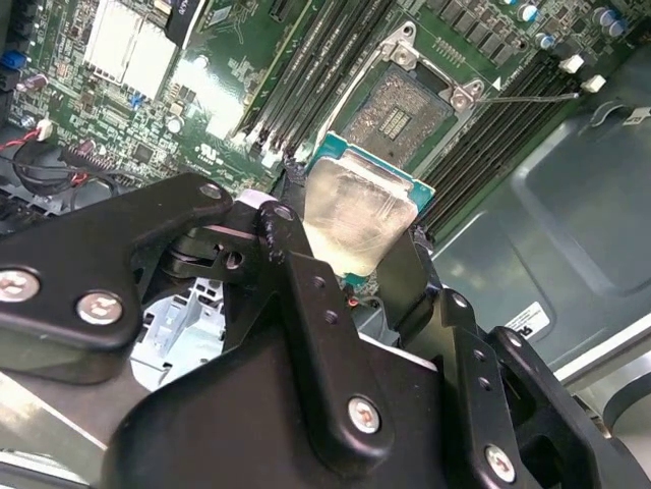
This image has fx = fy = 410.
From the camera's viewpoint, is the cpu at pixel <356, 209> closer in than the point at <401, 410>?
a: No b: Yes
a
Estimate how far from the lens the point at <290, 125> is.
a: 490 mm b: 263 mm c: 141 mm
b
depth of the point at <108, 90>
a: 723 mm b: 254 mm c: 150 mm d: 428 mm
b
